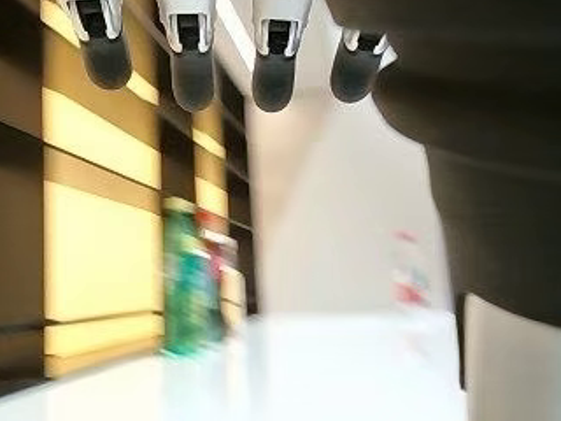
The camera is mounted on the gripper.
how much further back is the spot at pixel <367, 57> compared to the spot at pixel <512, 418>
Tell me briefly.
I'd say 9.5cm.
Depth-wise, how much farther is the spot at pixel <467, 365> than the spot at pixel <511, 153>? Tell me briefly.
It's 3.3cm deeper.
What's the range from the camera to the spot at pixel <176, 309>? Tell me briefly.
Around 96.2cm.
